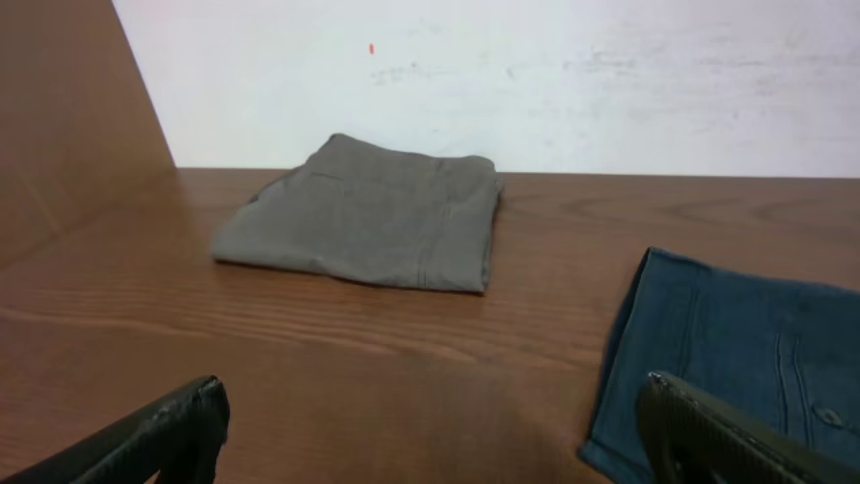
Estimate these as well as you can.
Do I correct left or right to get aligned with the navy shorts seen at (750, 335)?
Right.

Distance of the navy shorts seen at (750, 335) from the lens?
314 mm.

